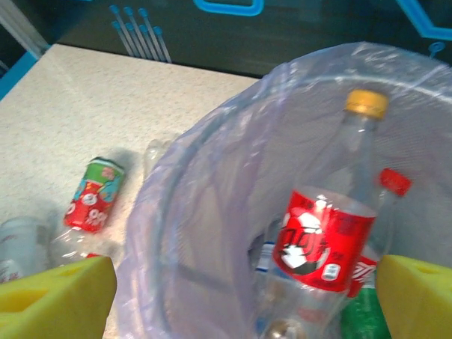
the red cap at (394, 182) L-R distance from jaws ... 150 mm to the right
vertical error from the gripper's centerline to the green bottle at (363, 322), wrist view ... 257 mm down
left or right from the fingertips to the green bottle at (363, 322) ... Right
forward reach from the jaw tips to the green bottle at (363, 322) ... 162 mm
